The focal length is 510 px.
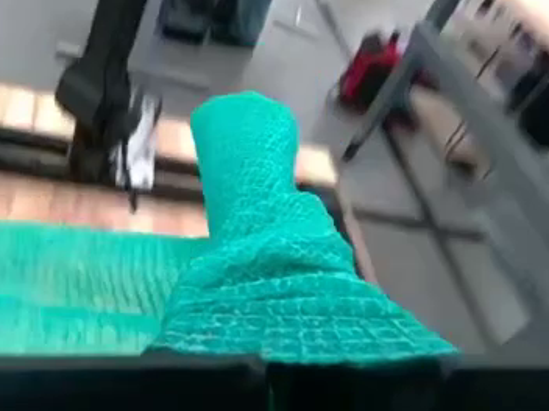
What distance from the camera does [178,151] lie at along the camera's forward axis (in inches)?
30.34

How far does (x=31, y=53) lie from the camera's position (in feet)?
7.024

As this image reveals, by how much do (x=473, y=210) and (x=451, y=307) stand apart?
537 millimetres

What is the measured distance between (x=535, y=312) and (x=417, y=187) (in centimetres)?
122.4

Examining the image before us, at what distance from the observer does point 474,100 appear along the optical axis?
1674mm

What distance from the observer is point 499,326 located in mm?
2076

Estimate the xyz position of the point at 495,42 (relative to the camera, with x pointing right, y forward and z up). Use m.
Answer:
(0.775, 1.852, 0.581)

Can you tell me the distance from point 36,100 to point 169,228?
303mm

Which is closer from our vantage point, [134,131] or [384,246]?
[134,131]

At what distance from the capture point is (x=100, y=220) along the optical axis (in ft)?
2.044

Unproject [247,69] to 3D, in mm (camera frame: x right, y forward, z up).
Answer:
(-158, 2769, 762)

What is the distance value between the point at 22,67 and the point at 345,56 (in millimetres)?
2087

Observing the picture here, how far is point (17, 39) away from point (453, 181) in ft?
6.442

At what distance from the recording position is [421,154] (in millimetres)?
2828

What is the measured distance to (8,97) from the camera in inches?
27.90

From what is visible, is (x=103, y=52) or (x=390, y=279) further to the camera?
(x=390, y=279)

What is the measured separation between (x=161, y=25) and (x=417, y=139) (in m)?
1.560

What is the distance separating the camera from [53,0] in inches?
99.48

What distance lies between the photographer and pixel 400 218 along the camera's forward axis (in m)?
2.335

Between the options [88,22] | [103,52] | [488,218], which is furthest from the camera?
[88,22]

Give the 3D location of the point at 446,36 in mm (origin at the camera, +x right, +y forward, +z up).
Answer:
(648, 1966, 646)

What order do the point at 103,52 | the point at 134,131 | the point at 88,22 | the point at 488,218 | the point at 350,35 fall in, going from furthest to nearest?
the point at 350,35 > the point at 88,22 > the point at 488,218 > the point at 134,131 > the point at 103,52

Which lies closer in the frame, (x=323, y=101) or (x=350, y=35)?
(x=323, y=101)
